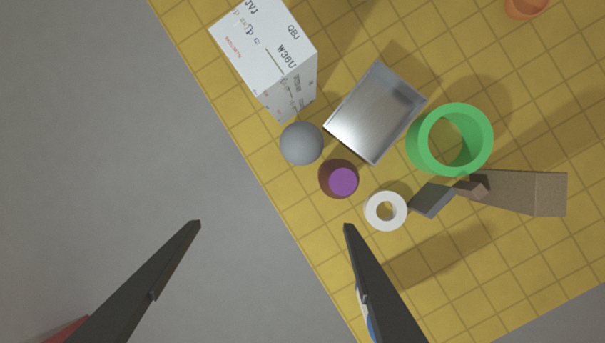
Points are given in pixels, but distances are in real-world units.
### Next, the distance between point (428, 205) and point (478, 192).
73 mm

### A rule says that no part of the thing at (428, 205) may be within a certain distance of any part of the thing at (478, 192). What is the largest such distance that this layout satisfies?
29 mm

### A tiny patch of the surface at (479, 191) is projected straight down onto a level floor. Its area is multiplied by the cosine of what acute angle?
1 deg

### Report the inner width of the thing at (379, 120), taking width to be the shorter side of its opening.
91 mm

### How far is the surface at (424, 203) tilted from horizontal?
90 deg

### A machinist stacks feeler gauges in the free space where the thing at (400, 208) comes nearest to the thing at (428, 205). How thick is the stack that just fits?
4 mm

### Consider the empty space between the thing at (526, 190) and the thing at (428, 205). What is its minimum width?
58 mm

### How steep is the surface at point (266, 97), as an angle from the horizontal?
90 deg

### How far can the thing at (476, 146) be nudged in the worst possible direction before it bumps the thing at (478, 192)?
18 mm

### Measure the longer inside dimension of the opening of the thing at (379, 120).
117 mm

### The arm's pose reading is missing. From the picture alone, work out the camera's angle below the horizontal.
86 deg

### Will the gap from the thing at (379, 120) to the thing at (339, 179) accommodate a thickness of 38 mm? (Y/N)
N

